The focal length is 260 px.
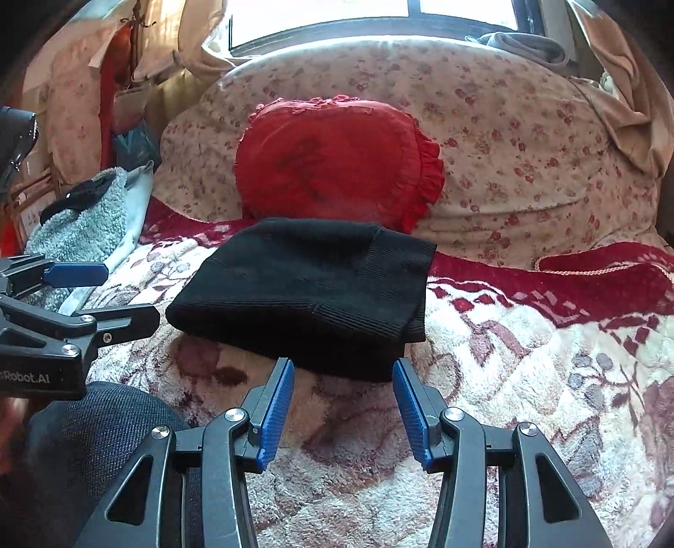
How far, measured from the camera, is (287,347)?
176mm

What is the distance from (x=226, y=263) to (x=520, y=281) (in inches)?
14.00

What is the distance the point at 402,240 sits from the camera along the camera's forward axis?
209 mm

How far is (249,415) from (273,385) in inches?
0.80

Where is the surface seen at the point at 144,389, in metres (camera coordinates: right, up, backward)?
(-0.174, -0.082, -0.173)

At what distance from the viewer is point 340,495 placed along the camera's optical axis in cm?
12.1

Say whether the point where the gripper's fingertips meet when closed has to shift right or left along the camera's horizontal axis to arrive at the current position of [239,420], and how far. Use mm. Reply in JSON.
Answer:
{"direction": "left", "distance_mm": 34}

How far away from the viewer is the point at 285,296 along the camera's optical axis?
0.163 metres

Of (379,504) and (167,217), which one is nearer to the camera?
(379,504)

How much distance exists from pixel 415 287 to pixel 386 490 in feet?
0.451

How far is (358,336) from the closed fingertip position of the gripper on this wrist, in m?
0.023

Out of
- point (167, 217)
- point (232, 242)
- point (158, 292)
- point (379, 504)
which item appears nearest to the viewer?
point (379, 504)

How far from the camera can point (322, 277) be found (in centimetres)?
19.7

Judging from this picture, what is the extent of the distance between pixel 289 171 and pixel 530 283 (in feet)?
1.419

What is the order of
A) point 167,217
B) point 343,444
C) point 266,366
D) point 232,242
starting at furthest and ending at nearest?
1. point 167,217
2. point 232,242
3. point 266,366
4. point 343,444

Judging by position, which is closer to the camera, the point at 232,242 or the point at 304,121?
the point at 232,242

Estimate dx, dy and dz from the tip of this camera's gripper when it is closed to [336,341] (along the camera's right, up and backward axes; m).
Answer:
(-0.003, 0.009, -0.029)

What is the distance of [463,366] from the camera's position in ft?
0.613

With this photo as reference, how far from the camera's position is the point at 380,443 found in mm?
143

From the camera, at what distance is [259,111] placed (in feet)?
1.476

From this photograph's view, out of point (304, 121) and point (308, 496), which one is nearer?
point (308, 496)

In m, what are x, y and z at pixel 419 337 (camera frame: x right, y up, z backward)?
(0.050, -0.025, -0.155)

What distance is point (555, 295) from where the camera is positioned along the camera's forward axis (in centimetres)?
25.9

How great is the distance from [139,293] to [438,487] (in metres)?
0.383

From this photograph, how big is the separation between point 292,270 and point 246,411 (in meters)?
0.141

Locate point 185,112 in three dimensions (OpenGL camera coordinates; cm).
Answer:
(-57.1, 68.7, -65.8)

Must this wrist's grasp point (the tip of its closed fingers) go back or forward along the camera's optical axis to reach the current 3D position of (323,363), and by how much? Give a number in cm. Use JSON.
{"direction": "forward", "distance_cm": 4.9}
